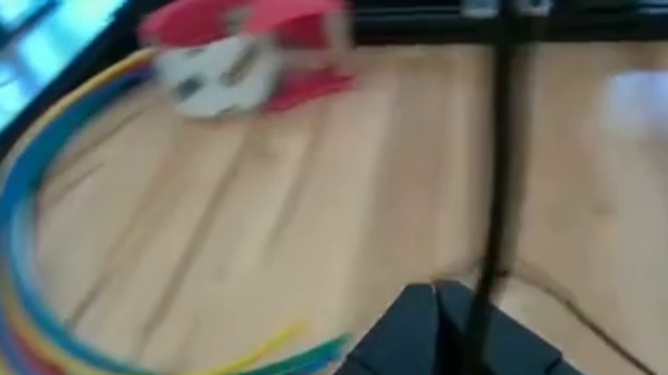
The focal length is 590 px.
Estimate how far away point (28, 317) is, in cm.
28.0
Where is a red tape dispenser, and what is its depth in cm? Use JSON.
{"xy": [253, 42], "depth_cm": 37.3}
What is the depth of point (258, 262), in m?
0.30
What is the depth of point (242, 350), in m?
0.26
